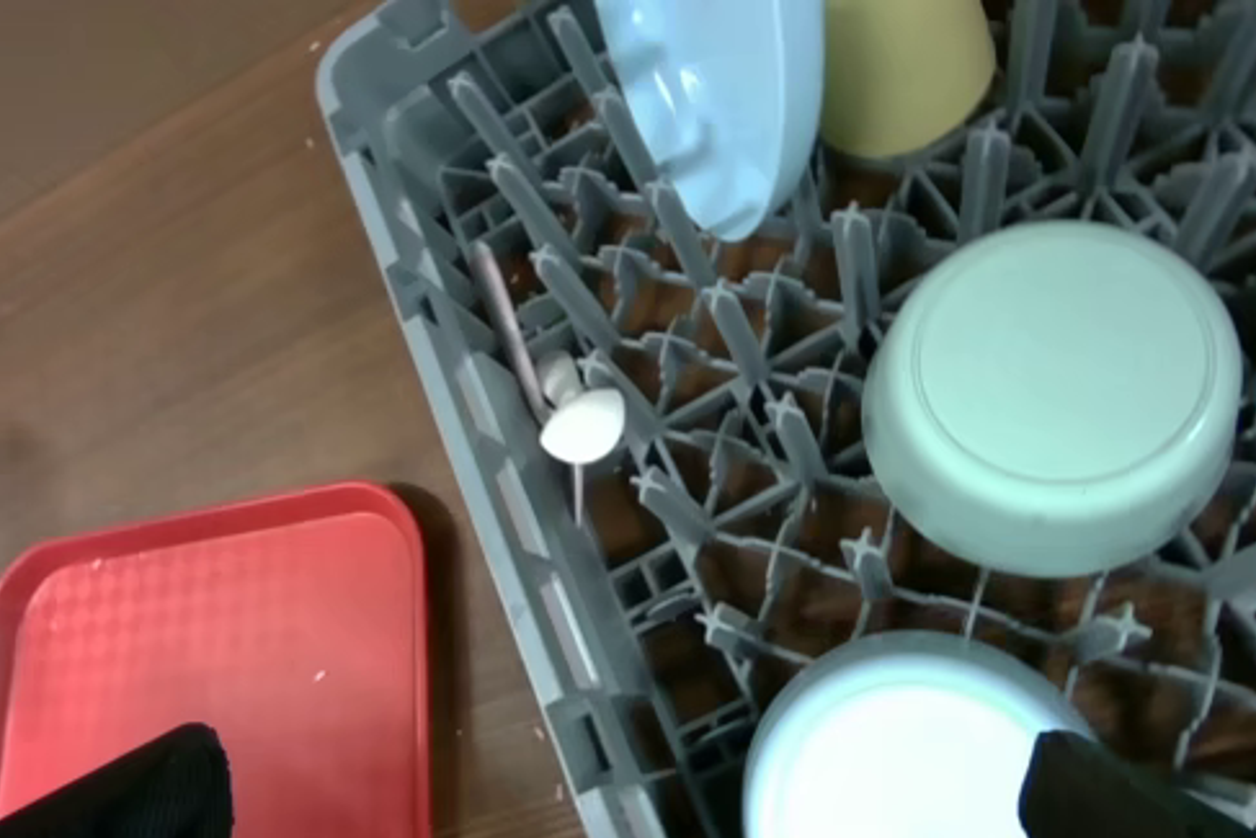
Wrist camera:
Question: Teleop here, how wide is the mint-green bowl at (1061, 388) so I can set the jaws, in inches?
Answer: Somewhere near 4.1 inches.

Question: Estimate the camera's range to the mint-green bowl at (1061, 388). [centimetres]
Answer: The mint-green bowl at (1061, 388) sits about 24.8 centimetres away.

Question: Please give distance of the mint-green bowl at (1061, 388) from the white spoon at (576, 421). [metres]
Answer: roughly 0.152 metres

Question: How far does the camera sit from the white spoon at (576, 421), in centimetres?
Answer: It's roughly 28.7 centimetres from the lens.

